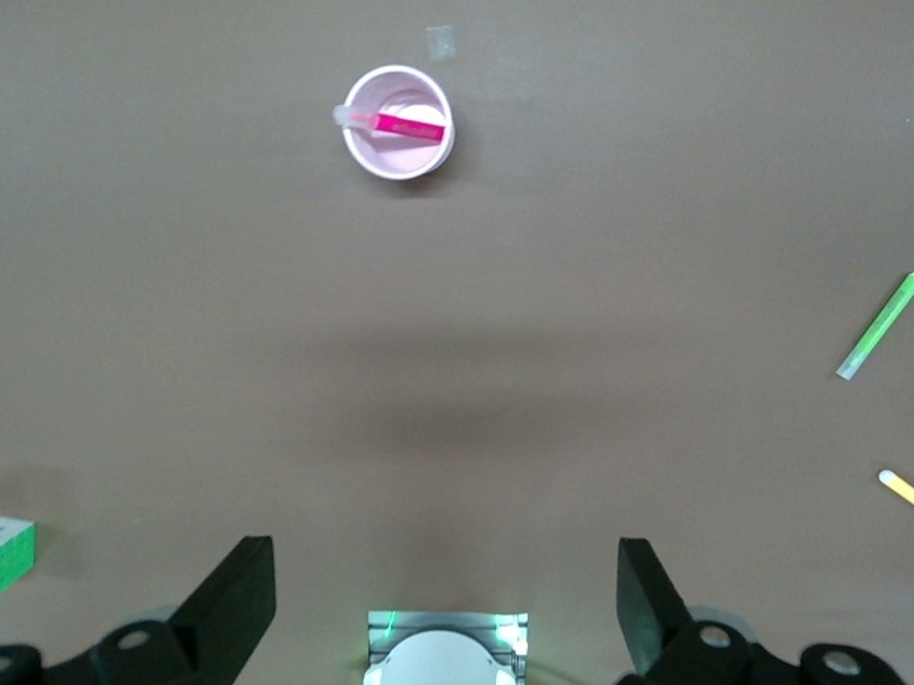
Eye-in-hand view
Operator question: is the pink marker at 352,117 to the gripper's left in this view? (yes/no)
yes

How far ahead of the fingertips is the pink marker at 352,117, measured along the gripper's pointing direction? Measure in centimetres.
Close to 32.6 cm.

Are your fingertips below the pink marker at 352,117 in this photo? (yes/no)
Yes.

